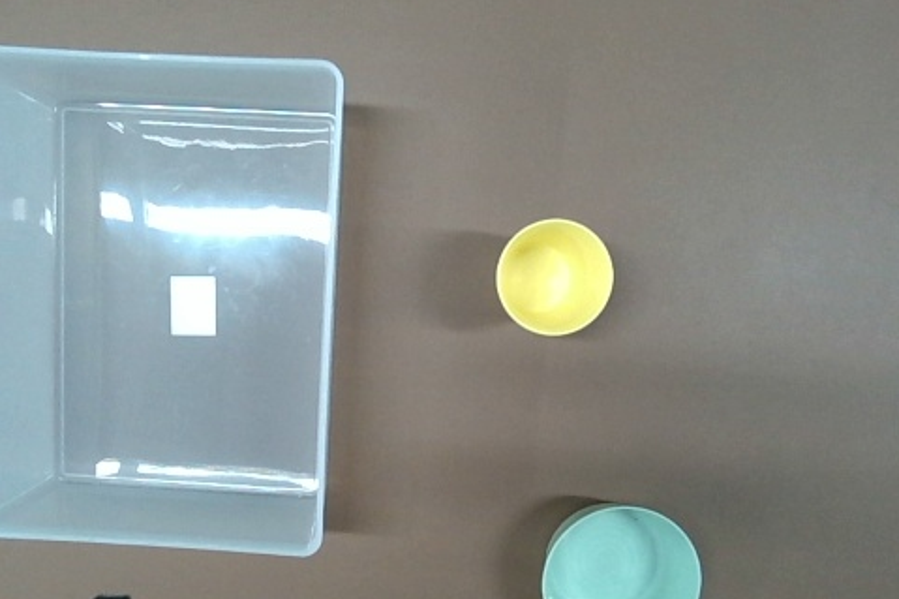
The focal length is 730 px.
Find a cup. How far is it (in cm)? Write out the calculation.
Location: (556, 276)
Edges: (536, 334), (573, 221)
Span in pixels = sqrt((573 - 536)^2 + (334 - 221)^2) = 119 px
True span ≈ 8.6 cm
Distance from the camera = focal length * true span / span in pixels = 730 * 8.6 / 119 = 52.8 cm
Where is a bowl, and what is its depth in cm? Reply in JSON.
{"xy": [624, 579], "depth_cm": 58.7}
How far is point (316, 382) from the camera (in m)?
0.575
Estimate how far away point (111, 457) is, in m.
0.584
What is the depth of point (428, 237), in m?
0.561
